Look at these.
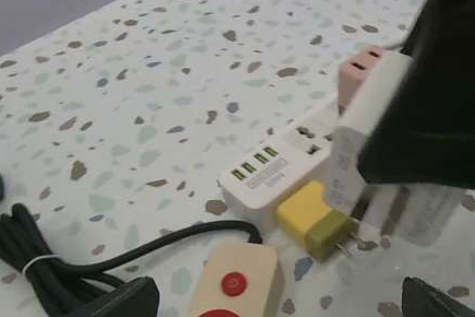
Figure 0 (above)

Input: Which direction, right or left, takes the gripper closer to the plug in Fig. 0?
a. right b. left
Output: a
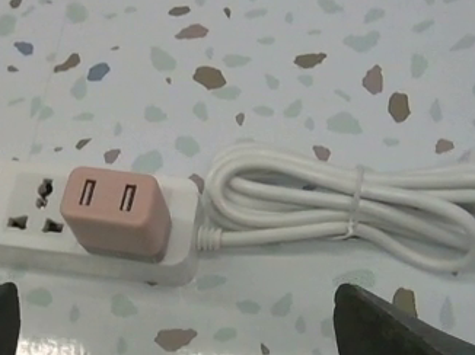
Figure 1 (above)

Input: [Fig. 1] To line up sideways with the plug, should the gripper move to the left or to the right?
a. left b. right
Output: a
